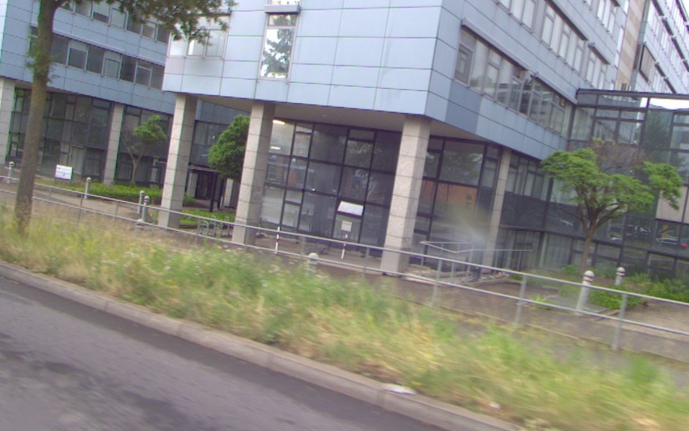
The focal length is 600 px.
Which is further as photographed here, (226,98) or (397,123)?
(226,98)

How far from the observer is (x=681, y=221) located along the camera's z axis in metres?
28.2

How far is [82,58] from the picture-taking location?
4722 cm

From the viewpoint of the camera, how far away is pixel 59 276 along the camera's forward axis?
25.4 feet

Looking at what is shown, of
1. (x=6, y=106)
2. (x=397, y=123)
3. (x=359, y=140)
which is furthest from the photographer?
(x=6, y=106)

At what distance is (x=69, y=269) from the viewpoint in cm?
804

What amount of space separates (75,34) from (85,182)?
9.40 metres

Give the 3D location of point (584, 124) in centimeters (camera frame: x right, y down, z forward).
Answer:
(1277, -467, 3137)

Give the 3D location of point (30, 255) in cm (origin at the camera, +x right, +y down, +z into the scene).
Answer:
(-439, 54, 871)

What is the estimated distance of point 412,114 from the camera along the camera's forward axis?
1993 cm

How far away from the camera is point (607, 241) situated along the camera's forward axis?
99.3 feet

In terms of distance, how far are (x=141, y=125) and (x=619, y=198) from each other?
3231 cm

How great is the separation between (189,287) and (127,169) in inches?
1642

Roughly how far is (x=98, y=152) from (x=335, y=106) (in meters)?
28.3

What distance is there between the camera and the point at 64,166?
45120mm

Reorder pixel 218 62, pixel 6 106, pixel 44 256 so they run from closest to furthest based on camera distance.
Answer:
pixel 44 256, pixel 218 62, pixel 6 106

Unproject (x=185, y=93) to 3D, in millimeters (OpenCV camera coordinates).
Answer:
(-6979, -5182, 26968)

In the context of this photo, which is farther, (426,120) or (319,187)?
(319,187)

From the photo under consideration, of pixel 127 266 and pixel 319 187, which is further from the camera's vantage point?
pixel 319 187

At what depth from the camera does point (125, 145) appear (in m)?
42.4

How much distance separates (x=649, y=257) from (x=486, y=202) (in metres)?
9.99

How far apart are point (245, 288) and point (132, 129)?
123ft

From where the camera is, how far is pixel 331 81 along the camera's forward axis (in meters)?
22.0
